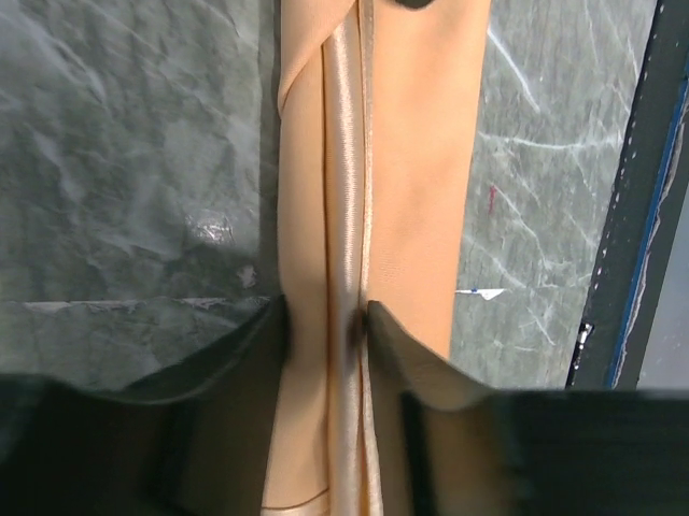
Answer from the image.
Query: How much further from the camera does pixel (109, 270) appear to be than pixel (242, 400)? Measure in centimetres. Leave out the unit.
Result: 3.1
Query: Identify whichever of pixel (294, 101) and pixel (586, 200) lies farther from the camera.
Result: pixel (586, 200)
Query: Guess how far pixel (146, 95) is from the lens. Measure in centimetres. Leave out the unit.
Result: 11.6
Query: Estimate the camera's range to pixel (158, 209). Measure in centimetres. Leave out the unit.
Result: 12.3
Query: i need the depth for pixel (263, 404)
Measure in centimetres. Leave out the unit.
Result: 10.8
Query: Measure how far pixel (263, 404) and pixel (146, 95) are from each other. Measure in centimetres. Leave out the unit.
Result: 9.0
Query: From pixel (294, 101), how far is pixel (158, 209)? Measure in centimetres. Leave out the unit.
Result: 5.2
